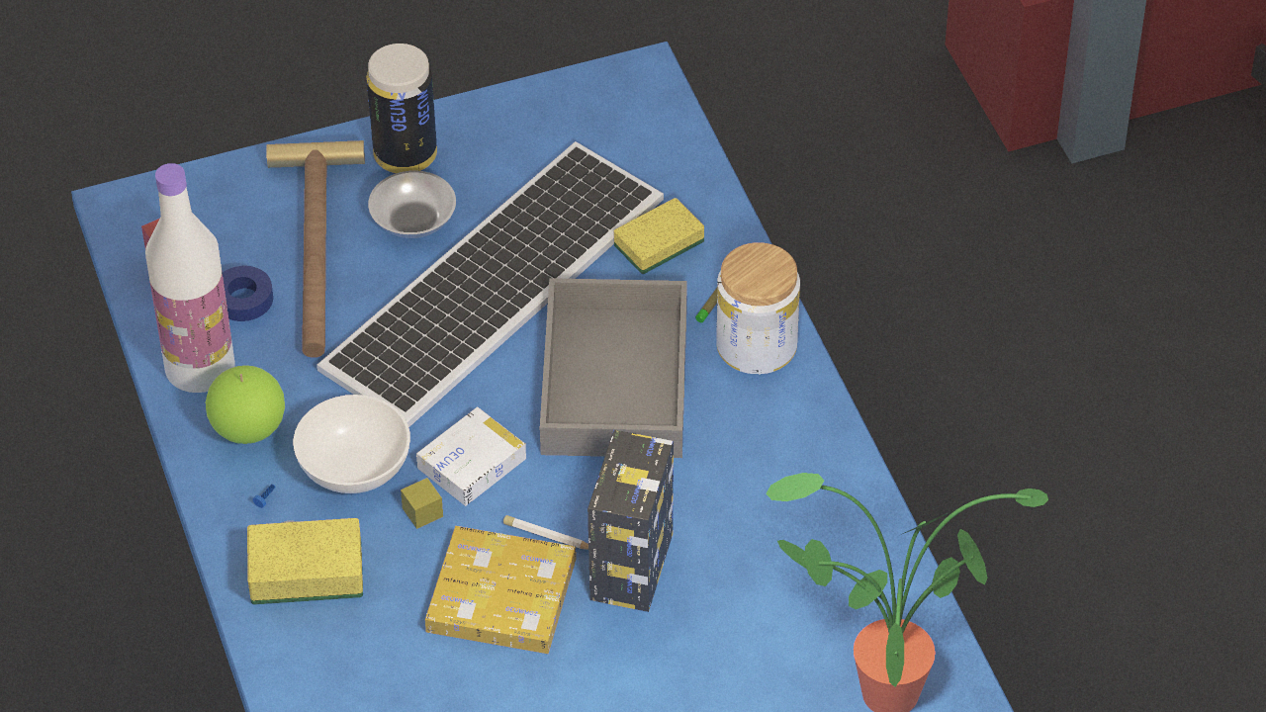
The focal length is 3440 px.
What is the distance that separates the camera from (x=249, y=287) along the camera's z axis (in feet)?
12.48

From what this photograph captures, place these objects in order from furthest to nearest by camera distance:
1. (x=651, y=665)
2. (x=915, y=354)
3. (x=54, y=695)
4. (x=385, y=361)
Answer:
(x=915, y=354) → (x=54, y=695) → (x=385, y=361) → (x=651, y=665)

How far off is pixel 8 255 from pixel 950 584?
200.0 centimetres

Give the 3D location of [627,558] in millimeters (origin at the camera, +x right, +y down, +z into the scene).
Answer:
(-5, 203, 3452)

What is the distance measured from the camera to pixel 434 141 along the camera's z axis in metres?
3.91

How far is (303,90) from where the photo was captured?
16.829 ft

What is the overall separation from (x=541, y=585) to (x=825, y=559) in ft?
1.19

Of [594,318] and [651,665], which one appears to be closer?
[651,665]

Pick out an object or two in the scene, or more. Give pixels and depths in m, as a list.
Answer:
- tray (612, 363): 3.727 m
- bowl (411, 204): 3.882 m

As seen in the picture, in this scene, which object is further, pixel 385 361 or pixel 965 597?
pixel 965 597

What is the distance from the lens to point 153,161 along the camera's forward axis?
5035 millimetres

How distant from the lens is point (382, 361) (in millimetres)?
3717

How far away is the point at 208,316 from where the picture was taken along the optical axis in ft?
11.89

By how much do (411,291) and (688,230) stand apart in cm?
31.5

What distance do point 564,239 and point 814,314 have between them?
3.481 feet

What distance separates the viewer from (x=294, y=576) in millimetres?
3495

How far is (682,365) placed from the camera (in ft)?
12.04

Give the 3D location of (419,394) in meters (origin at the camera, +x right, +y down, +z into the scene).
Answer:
(-0.228, 0.041, 3.682)
